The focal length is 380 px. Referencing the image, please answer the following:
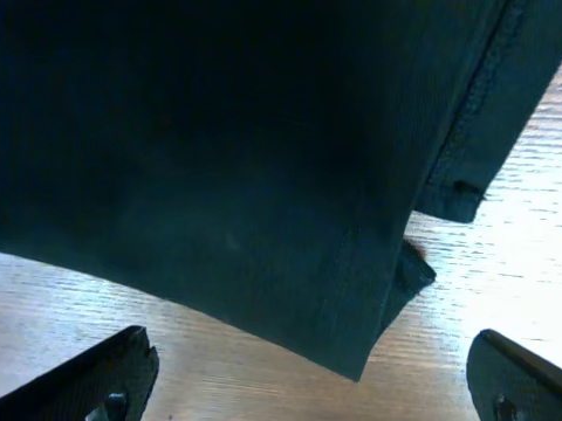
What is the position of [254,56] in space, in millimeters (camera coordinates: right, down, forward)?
(-7, -44, 108)

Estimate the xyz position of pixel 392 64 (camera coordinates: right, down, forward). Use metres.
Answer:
(0.031, -0.040, 0.101)

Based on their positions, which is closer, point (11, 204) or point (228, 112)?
point (228, 112)

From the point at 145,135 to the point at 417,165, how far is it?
86 mm

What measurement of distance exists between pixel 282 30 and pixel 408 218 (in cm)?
6.7

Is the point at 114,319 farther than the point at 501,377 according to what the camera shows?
Yes

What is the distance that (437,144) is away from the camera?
10.7 centimetres

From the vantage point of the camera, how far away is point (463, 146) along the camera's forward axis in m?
0.107

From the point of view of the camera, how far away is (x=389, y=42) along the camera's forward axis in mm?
99

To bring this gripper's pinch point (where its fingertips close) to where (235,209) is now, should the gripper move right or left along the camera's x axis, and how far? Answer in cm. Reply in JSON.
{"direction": "left", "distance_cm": 2.3}

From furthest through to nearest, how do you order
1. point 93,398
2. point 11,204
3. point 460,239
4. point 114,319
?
point 114,319, point 11,204, point 460,239, point 93,398

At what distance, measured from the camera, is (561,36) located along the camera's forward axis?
0.091 m

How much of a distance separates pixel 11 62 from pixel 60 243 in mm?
66

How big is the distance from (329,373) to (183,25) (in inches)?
5.48

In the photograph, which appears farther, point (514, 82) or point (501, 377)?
point (514, 82)

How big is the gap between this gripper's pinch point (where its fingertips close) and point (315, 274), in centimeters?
4.2

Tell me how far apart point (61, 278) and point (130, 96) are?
0.089 m

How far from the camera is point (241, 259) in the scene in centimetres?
13.9

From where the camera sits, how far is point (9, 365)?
195 millimetres

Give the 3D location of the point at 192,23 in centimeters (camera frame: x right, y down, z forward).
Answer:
(-2.4, -5.2, 10.8)

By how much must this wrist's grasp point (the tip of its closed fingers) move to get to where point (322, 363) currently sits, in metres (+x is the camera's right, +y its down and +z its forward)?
(0.010, 0.028, 0.059)

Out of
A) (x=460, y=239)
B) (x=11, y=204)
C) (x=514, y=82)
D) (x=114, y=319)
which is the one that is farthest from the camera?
(x=114, y=319)

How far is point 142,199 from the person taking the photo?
136 millimetres

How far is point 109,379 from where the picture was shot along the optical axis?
0.078 meters

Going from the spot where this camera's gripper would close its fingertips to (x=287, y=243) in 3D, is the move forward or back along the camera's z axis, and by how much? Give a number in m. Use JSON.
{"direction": "forward", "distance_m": 0.038}

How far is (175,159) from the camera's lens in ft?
0.417

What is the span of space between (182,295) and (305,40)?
10.4 cm
